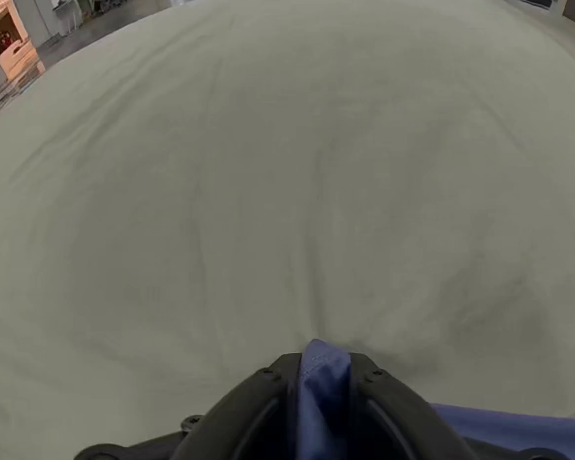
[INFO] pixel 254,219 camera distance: 5.5 in
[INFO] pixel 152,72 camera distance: 9.9 in
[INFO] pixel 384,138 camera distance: 6.0 in
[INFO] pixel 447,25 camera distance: 10.4 in
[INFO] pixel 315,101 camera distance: 7.0 in
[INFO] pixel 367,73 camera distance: 7.6 in
